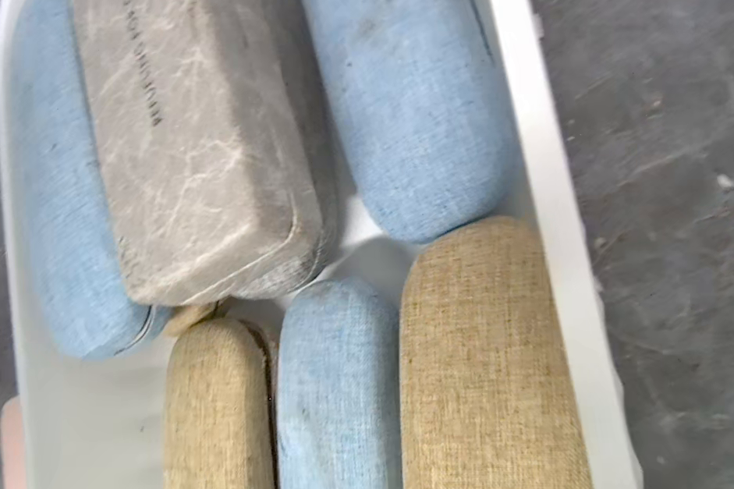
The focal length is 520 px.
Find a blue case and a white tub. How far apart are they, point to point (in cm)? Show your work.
Blue case: at (97, 322), depth ≈ 20.0 cm
White tub: at (91, 406), depth ≈ 24.6 cm
Difference across the image ≈ 5.2 cm
Depth difference = 24.6 - 20.0 = 4.6 cm
Straight-line distance = sqrt(difference across the image^2 + depth difference^2) = sqrt(5.2^2 + 4.6^2) = 6.9 cm
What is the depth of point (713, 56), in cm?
16.3
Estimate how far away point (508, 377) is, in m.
0.157
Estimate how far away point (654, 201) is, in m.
0.170
